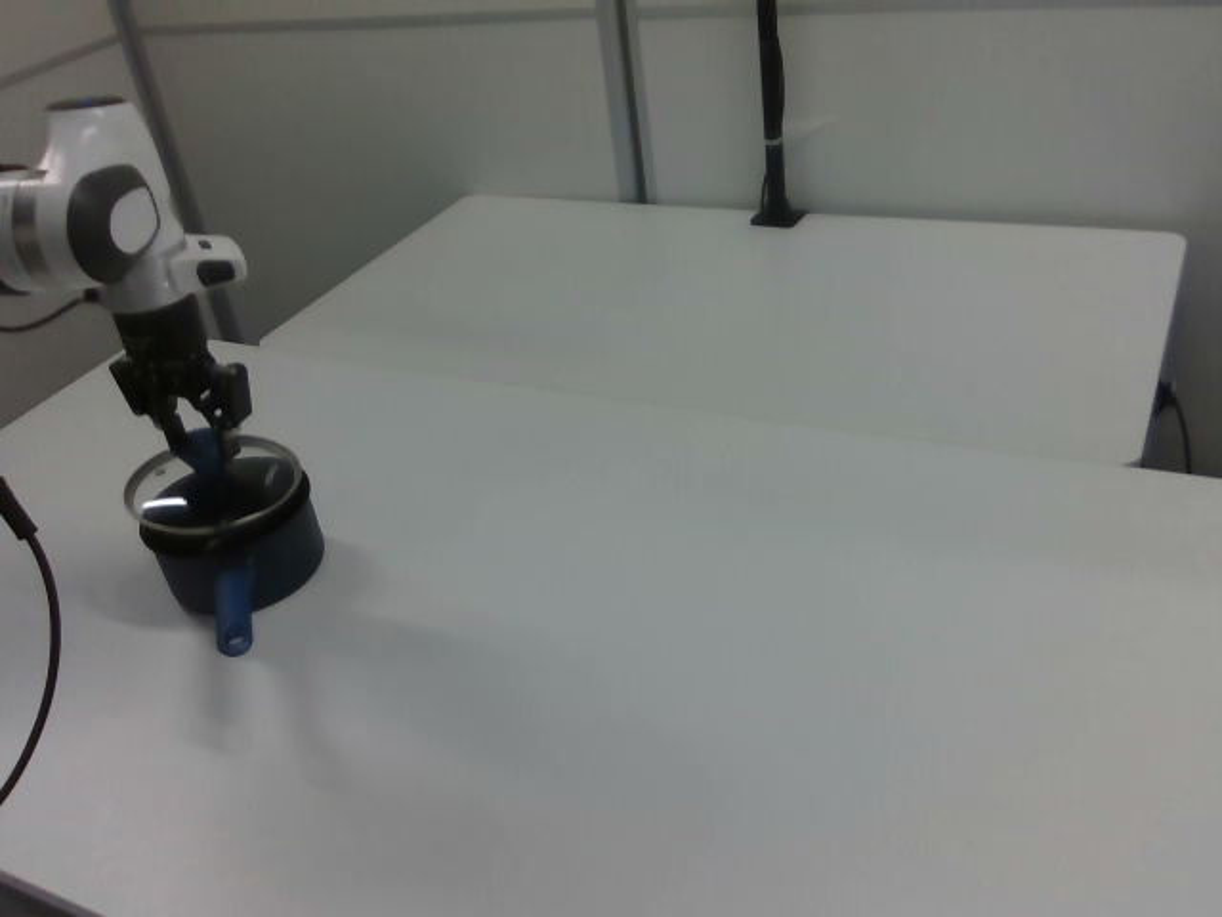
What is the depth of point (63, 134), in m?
0.93
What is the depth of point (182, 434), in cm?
117.4
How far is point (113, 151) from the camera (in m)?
0.95
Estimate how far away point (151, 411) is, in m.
1.14
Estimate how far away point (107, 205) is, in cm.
90.8
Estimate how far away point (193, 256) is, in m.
1.04
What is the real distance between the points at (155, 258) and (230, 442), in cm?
20.3
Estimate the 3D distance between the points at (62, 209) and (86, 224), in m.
0.02
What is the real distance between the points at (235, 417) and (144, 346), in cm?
10.5
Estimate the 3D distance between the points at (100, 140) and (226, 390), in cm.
25.2
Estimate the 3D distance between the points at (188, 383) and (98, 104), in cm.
26.5
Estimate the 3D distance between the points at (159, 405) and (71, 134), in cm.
28.7
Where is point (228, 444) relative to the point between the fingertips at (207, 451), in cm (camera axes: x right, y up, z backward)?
3.0, 0.7, 2.7
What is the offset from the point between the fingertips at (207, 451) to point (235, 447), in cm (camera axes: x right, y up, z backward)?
3.6, 0.4, 2.2
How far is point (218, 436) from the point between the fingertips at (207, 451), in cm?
4.5
